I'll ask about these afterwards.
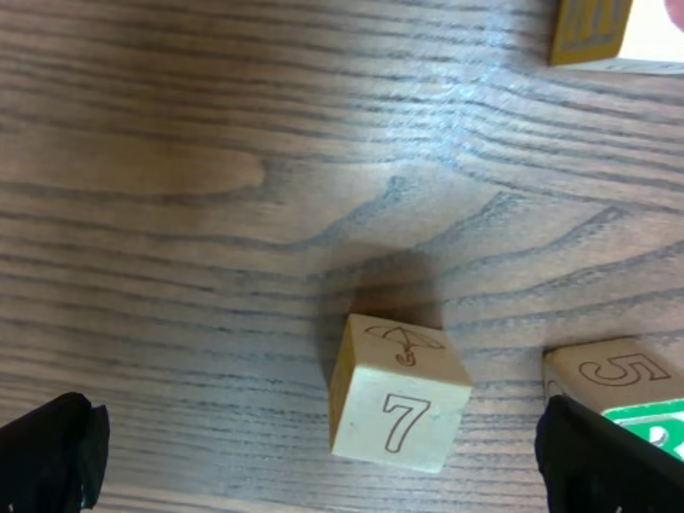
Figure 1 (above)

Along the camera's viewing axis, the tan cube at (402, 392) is 116 mm out.
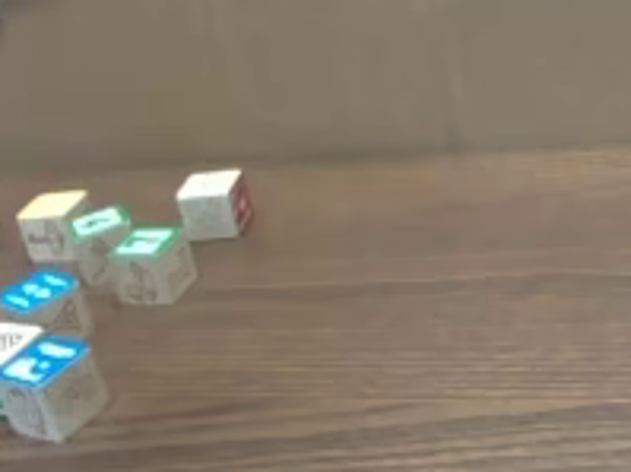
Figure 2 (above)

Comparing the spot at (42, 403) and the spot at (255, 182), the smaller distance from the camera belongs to the spot at (42, 403).
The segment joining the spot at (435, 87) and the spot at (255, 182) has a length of 133 mm.
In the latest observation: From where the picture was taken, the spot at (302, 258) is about 568 mm away.
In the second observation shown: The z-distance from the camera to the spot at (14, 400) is 469 mm.
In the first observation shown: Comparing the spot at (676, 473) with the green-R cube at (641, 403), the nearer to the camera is the spot at (676, 473).
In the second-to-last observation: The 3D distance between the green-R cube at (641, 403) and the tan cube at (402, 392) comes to 60 mm.
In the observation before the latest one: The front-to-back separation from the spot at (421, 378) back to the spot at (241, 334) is 28 mm.
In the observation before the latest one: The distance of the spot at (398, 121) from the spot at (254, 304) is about 67 mm.
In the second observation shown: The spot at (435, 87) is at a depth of 634 mm.
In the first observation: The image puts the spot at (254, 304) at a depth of 139 mm.
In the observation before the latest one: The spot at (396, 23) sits 117 mm from the camera.
